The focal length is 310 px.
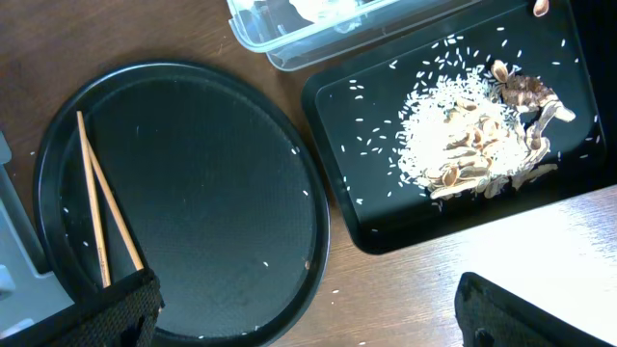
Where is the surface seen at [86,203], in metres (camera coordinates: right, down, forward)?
(-0.273, 0.039, 0.386)

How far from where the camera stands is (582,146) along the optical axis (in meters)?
0.298

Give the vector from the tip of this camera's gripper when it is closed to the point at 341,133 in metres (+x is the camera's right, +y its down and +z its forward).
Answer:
(0.038, -0.076, 0.237)

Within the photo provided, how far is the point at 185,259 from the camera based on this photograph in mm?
377

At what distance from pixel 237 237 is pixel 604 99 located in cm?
39.0

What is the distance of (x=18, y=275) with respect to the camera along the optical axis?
360mm

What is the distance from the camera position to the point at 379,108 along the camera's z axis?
1.055 feet

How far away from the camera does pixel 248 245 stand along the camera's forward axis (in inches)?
14.26

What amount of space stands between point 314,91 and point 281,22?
76 millimetres

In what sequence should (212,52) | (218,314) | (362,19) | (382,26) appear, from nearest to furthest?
(362,19), (382,26), (212,52), (218,314)

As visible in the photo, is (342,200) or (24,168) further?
(24,168)

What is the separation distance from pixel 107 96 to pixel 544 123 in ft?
1.520

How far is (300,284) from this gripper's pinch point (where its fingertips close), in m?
0.279

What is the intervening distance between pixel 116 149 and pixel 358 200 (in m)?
0.289

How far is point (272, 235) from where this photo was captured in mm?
356

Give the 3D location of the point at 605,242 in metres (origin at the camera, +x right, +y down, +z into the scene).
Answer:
(0.301, 0.070, 0.311)

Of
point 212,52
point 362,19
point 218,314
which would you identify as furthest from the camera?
point 218,314

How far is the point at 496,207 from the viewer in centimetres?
31.0

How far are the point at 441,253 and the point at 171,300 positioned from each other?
32.7 cm

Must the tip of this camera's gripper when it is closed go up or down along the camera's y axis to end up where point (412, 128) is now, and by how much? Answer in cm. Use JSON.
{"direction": "up", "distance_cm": 8.0}

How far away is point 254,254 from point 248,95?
180mm

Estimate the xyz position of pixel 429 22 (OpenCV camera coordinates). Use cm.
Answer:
(12.0, -14.5, 30.1)

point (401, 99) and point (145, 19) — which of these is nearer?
point (401, 99)

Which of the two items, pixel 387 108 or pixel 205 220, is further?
pixel 205 220

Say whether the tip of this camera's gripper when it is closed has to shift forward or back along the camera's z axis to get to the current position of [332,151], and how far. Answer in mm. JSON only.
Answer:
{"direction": "forward", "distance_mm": 242}

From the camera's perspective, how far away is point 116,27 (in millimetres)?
351

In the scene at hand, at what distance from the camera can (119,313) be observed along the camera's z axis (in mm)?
76
